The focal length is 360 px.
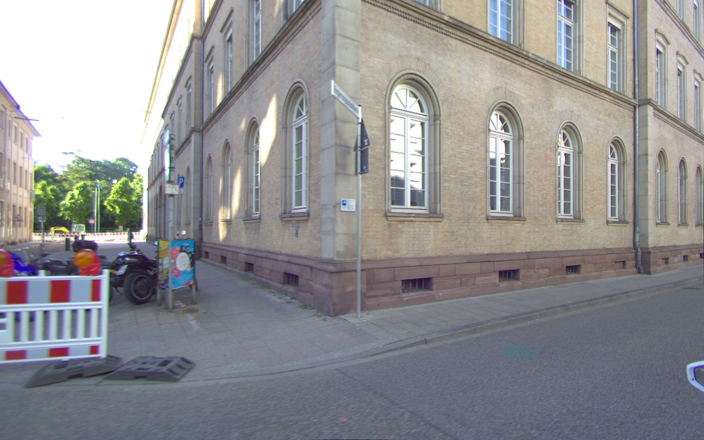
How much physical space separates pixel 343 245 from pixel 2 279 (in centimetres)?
443

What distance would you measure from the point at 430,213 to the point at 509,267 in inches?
127

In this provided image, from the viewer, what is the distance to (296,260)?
7.44m

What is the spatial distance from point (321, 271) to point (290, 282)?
1.95 metres

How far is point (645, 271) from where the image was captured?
12.5 m

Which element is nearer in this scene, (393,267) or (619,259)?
(393,267)

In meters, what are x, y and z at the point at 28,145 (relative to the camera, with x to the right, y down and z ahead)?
(-38.85, -8.81, 42.94)

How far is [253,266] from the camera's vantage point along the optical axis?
9.85 m

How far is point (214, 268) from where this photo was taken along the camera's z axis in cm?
1204

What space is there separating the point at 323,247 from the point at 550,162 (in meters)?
7.56

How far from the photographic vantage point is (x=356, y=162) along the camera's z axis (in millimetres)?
6272

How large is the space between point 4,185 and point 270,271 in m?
39.1

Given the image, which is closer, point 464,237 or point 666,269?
point 464,237

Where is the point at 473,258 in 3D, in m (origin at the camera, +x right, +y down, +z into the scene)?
(2.76, 0.79, 8.36)

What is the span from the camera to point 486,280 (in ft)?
28.2

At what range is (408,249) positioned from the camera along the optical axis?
24.3ft

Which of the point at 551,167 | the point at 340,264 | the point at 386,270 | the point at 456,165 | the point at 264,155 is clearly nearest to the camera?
the point at 340,264

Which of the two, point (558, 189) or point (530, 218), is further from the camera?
point (558, 189)

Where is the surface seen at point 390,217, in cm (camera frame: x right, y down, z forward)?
(71, -10, 716)

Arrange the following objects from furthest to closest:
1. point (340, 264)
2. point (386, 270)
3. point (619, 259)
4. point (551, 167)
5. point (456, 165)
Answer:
1. point (619, 259)
2. point (551, 167)
3. point (456, 165)
4. point (386, 270)
5. point (340, 264)

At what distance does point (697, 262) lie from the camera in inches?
619

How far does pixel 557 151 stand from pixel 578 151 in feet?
2.57

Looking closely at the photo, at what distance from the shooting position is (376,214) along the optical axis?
6.99 meters
